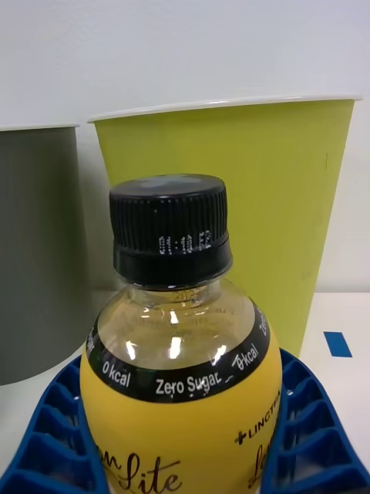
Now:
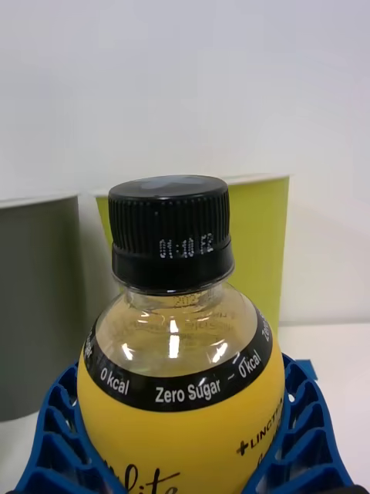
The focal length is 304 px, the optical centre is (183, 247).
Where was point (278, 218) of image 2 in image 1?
[338, 151]
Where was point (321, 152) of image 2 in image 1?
out of view
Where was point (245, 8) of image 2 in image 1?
out of view
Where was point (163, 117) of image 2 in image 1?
[182, 20]
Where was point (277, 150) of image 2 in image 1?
[327, 70]
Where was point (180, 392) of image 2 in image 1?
moved
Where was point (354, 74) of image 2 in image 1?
out of view
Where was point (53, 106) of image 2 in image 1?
out of view
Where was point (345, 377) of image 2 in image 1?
out of view
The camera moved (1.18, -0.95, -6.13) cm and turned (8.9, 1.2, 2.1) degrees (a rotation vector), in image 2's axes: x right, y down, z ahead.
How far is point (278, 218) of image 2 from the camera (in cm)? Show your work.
Same point in image 1: (338, 151)
Lens distortion: small
Corrected for the turn = (338, 151) rotated by (-8.9, -1.2, -2.1) degrees = (322, 196)
Shift in x = 322 - 278 = 44 px
Pixels from centre = 322 - 183 = 139 px
Depth = (focal length * move right - pixels from centre * move ahead) / shift = (304 * 1.18 - 139 * (-6.13)) / 44 = (358.72 - (-852.07)) / 44 = 1210.79 / 44 = 27.5 cm
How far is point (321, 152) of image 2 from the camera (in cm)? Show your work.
Same point in image 1: out of view, so can't triangulate
Depth by eye: about 38.6 cm
